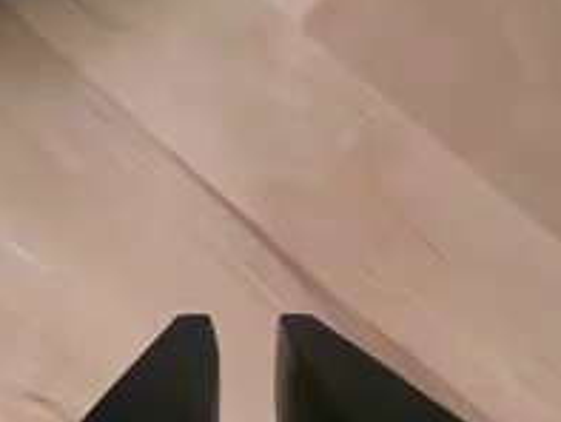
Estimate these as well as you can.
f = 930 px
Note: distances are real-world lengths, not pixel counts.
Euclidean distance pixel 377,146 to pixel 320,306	4.4cm
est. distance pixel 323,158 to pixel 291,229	2.0cm
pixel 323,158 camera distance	24.3cm
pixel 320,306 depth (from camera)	24.5cm
